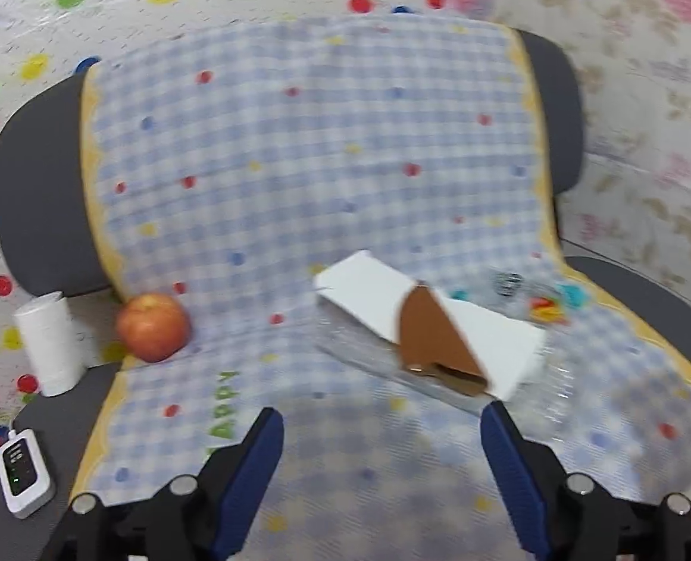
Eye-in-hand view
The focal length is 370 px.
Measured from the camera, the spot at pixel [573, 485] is 61 mm away.
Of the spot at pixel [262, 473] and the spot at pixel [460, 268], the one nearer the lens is the spot at pixel [262, 473].
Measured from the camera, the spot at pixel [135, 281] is 384 mm away.
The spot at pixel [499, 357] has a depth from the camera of 280 mm.
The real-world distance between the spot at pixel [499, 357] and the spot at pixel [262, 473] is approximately 243 mm.
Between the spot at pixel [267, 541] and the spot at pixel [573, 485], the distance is 185 mm.
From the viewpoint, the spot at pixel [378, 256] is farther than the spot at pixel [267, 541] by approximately 263 mm.
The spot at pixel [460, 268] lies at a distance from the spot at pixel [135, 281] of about 404 mm.
